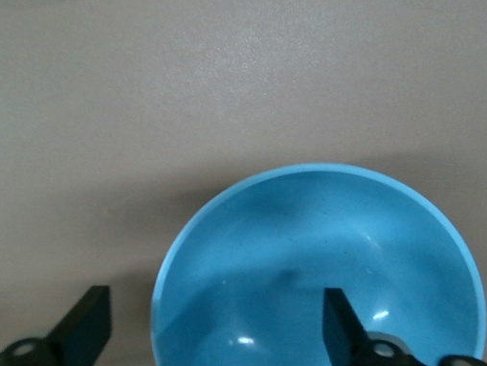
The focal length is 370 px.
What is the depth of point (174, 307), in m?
0.168
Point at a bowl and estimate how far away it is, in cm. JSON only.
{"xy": [334, 238], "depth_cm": 18.8}
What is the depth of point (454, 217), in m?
0.196
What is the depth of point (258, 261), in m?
0.190
